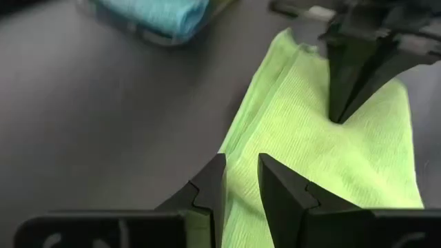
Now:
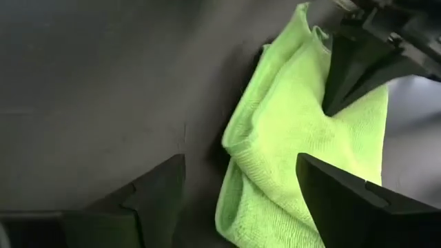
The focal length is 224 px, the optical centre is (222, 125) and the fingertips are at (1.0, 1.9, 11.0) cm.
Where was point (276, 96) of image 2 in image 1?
[266, 118]
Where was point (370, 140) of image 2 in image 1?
[394, 144]
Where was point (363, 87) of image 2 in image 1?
[365, 88]
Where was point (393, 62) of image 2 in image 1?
[390, 57]
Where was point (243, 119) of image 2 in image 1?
[232, 147]
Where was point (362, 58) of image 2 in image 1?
[352, 61]
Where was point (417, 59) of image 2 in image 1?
[416, 48]
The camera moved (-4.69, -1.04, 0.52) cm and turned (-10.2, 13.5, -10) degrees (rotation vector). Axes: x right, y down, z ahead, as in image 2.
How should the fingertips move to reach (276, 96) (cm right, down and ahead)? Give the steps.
Match in image 1: (266, 118)
Lens distortion: small
Without the rotation = (266, 118) rotated by (10.2, -13.5, 10) degrees = (217, 81)
Parallax in x = 217 - 276 = -59 px
Pixels from centre = 217 - 222 = -5 px
Depth = (focal length * move right - pixels from centre * move ahead) / parallax = (224 * (-4.69) - (-5) * 0.52) / (-59) = (-1050.56 - (-2.6)) / (-59) = -1047.96 / (-59) = 17.8 cm
Right of the camera = (x - centre x) * depth / focal length = (276 - 222) * 17.8 / 224 = 4.3 cm
Down from the camera = (y - centre y) * depth / focal length = (96 - 125) * 17.8 / 224 = -2.3 cm
Offset = (right, down, depth) - fingertips = (4.3, -2.3, 17.8) - (1.0, 1.9, 11.0) = (3.3, -4.2, 6.8) cm
Between the fingers? no
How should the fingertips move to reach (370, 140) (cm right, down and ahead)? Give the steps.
Match in image 1: (394, 144)
Lens distortion: small
Without the rotation = (394, 144) rotated by (10.2, -13.5, 10) degrees = (319, 126)
Parallax in x = 319 - 370 = -51 px
Pixels from centre = 319 - 222 = 97 px
Depth = (focal length * move right - pixels from centre * move ahead) / parallax = (224 * (-4.69) - 97 * 0.52) / (-51) = (-1050.56 - 50.44) / (-51) = -1101 / (-51) = 21.6 cm
Right of the camera ~ 14.5 cm
Down from the camera ~ 1.4 cm
Offset = (right, down, depth) - fingertips = (14.5, 1.4, 21.6) - (1.0, 1.9, 11.0) = (13.5, -0.5, 10.6) cm
Between the fingers? no
